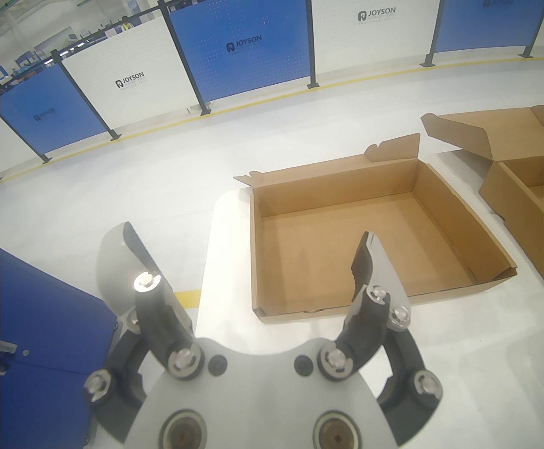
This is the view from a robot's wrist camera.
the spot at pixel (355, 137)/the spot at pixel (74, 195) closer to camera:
spot at pixel (355, 137)
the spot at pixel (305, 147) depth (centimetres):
177
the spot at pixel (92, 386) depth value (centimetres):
6
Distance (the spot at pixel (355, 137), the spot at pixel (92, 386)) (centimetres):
202
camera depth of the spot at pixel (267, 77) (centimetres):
251
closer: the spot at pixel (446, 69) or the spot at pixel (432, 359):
spot at pixel (432, 359)
